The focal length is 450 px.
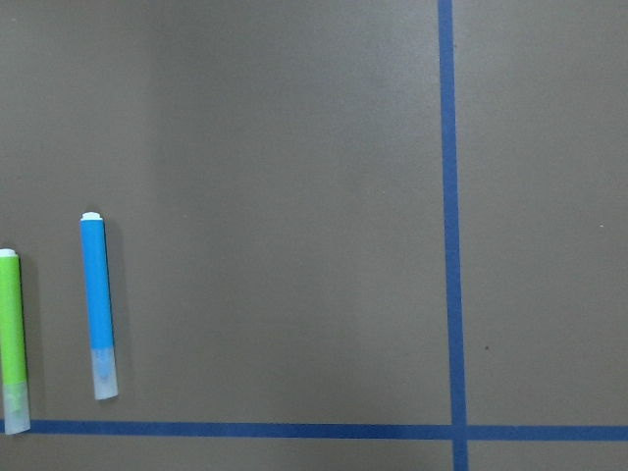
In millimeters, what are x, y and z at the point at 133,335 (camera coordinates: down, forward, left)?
(74, 335, 132)

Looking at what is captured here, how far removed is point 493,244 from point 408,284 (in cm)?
6.5

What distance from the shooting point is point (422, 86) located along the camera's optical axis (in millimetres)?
328

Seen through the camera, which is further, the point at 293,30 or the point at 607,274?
the point at 293,30

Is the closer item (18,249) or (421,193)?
(421,193)

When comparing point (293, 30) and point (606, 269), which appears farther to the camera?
point (293, 30)

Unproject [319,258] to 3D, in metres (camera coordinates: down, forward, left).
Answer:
(0.017, 0.327, -0.005)

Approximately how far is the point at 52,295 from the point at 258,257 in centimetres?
16.0

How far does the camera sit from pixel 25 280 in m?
0.34

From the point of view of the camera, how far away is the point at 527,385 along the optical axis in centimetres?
30.8

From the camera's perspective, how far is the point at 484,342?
12.31 inches

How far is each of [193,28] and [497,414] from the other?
356 mm

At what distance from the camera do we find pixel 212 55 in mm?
344

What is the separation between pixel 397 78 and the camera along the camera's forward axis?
33.0 centimetres

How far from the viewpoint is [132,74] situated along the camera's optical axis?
34.9cm

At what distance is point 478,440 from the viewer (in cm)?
30.8

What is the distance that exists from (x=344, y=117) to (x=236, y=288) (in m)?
0.15

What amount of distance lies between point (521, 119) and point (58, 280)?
359mm

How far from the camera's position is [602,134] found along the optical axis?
0.32m

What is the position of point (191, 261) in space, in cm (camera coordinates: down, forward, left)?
(2.0, 33.5, 8.9)

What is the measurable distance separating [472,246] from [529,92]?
117mm
